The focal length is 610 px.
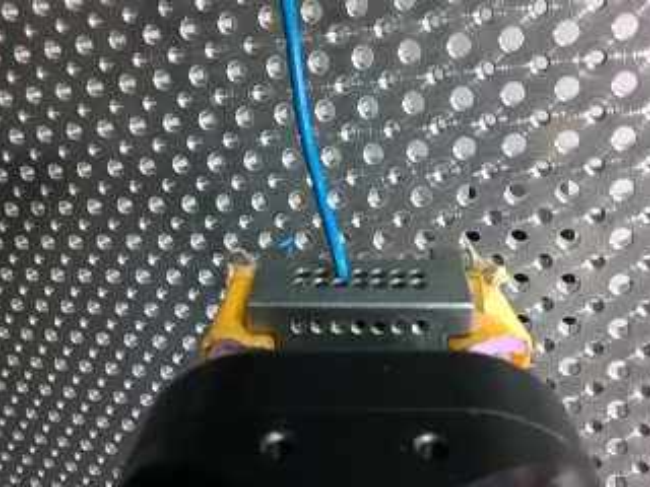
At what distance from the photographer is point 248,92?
0.916 feet

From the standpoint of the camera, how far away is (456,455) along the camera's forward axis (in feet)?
0.23

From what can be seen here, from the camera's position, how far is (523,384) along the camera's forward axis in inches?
3.28

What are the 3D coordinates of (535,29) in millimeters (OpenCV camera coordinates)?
(79, -80, 226)

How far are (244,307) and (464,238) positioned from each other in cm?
16.3

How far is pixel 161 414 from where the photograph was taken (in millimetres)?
83

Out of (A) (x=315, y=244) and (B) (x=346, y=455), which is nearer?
(B) (x=346, y=455)

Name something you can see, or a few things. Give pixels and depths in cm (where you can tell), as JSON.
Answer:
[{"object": "grey connector", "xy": [356, 305], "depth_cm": 11.2}, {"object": "blue cable", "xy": [309, 153]}]

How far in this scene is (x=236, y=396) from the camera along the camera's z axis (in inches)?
3.22

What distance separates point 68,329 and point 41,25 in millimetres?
175

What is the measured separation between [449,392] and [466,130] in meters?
0.18

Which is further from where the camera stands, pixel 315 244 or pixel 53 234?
pixel 53 234

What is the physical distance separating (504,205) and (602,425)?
112 mm

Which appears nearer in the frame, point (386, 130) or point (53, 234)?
point (386, 130)

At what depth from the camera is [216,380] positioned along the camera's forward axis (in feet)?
0.28

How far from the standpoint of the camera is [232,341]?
11.5 cm

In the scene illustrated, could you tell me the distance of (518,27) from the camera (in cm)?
22.8

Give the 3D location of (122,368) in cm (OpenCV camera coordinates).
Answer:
(-12.1, 7.5, 37.3)
